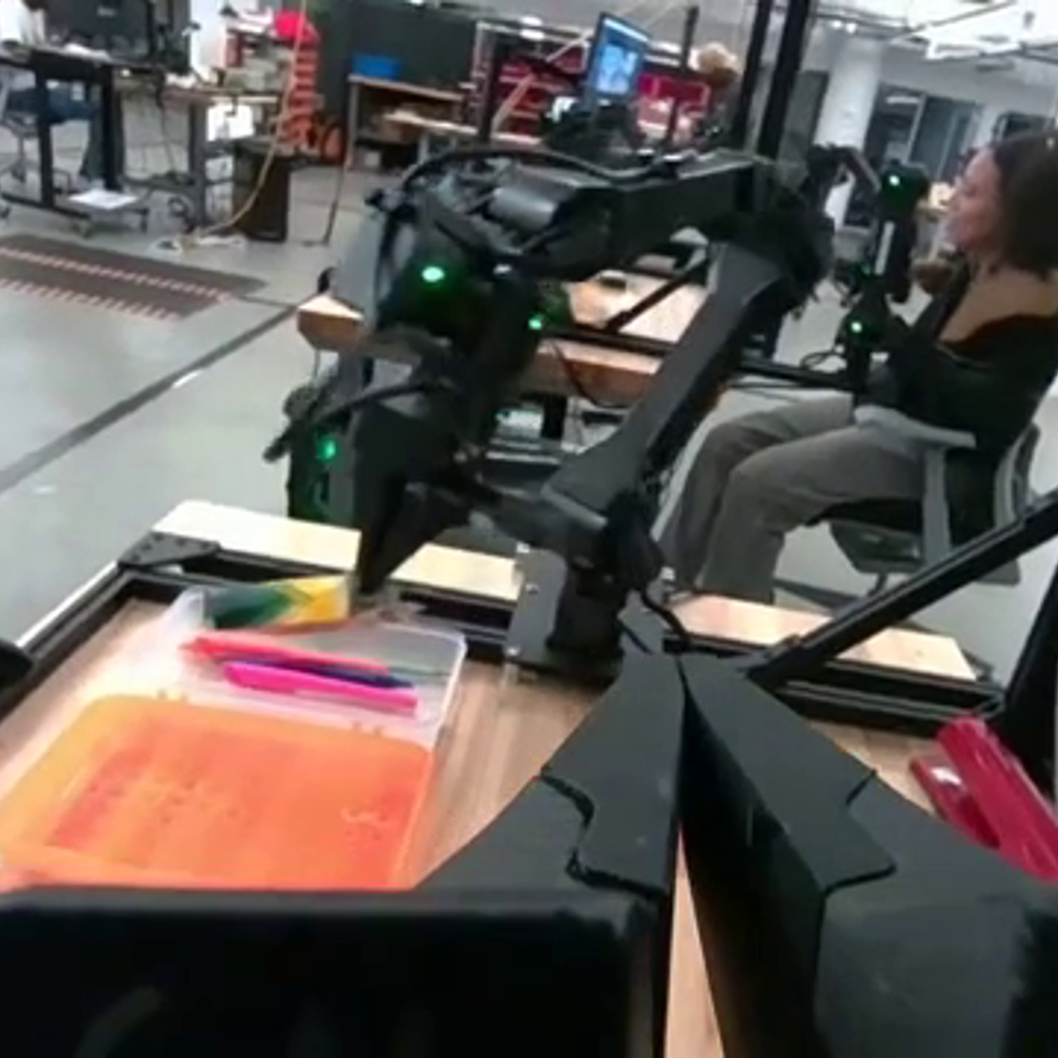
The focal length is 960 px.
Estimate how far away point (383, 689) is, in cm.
70.7
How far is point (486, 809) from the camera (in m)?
0.626
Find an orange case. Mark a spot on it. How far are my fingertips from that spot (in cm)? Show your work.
Where the fingertips would meet: pixel (693, 703), depth ~ 11.0 cm
Orange case: pixel (177, 794), depth ~ 57.4 cm
Ahead = object depth - fingertip depth = 57.4 - 11.0 = 46.4 cm
Right of the fingertips ~ -26.9 cm
Down from the fingertips ~ 13.7 cm
Straight-line distance = sqrt(ahead**2 + right**2 + down**2) = sqrt(46.4**2 + (-26.9)**2 + 13.7**2) = 55.4 cm
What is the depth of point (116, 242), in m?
5.399
